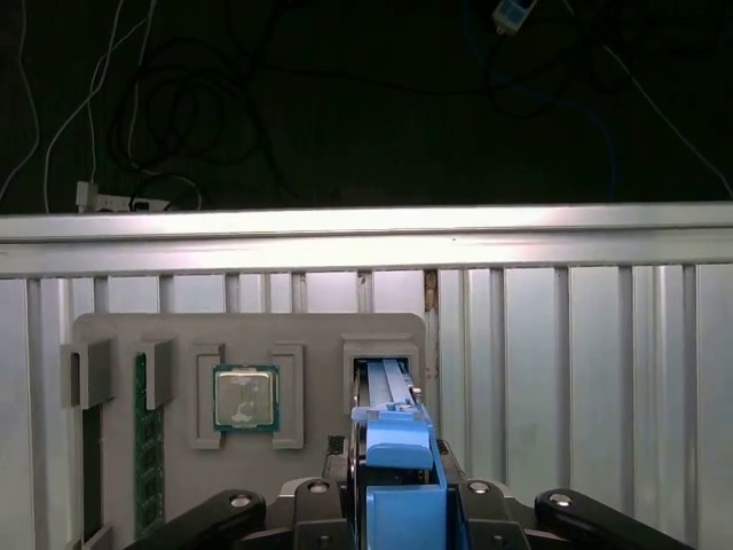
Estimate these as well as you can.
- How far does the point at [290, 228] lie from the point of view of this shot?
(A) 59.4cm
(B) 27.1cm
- (B)
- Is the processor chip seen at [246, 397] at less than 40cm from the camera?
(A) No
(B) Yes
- (B)
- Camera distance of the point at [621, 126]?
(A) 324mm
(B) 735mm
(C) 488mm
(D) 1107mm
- (D)
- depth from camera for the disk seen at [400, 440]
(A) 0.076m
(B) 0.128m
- (B)
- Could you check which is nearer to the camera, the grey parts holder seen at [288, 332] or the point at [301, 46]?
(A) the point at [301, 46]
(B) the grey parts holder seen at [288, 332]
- (B)
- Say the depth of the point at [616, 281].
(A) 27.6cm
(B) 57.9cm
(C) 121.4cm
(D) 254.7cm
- (A)
